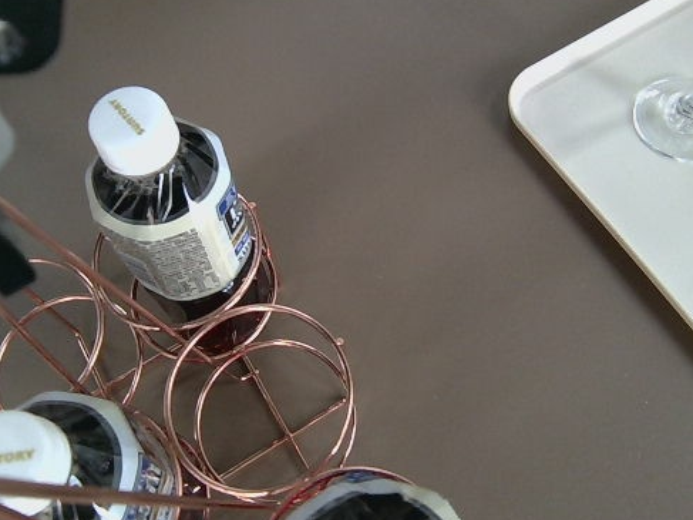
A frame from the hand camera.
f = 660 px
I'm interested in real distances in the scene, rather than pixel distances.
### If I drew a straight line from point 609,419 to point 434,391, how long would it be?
101 mm

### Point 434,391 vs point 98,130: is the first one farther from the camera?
yes

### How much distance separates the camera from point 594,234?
436 mm

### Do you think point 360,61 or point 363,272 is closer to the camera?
point 363,272

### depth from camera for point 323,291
434 mm

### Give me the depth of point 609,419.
391 mm

